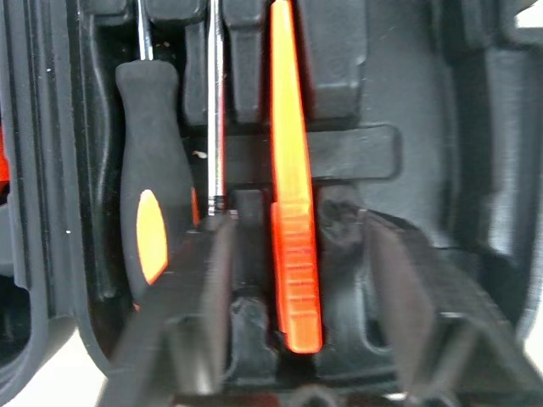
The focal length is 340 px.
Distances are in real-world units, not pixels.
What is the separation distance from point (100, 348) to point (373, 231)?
0.282ft

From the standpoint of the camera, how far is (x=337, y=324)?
102mm

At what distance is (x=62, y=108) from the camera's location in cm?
9.3

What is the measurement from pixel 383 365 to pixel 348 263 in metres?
0.03

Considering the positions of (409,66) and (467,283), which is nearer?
(467,283)

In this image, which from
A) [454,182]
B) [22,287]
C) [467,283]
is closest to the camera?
[467,283]

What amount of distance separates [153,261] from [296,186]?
4.7 centimetres

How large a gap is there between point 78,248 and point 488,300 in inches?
4.02

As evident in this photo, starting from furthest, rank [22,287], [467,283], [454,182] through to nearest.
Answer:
[454,182] > [22,287] > [467,283]

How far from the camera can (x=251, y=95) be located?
10.2cm

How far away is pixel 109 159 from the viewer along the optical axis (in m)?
0.10

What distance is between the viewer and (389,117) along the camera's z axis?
0.372 feet

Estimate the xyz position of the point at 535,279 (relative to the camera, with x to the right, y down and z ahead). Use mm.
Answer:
(78, 23, 97)

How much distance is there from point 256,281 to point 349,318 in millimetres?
31

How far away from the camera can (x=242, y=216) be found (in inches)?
4.22

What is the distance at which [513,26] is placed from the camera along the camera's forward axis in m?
0.10

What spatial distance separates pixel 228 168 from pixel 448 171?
0.08 metres

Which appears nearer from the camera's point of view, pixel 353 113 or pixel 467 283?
pixel 467 283

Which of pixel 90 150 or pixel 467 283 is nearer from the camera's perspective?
pixel 467 283

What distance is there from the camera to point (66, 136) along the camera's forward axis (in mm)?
93

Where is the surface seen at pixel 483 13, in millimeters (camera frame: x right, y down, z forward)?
(63, -56, 98)

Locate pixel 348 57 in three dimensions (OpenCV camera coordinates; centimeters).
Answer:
(2.3, -4.3, 9.8)

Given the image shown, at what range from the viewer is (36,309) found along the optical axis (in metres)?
0.10
